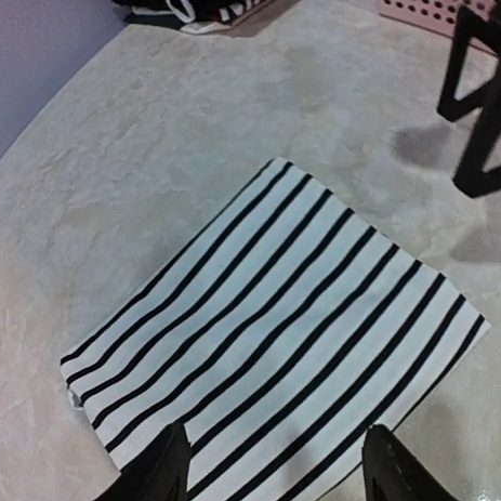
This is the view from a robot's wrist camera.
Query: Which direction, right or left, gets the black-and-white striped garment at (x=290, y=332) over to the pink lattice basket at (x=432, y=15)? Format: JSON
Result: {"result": "right"}
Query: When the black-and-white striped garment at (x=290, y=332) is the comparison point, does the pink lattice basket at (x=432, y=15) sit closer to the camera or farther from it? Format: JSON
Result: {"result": "farther"}
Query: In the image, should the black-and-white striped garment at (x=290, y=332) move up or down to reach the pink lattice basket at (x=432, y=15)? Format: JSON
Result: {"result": "up"}
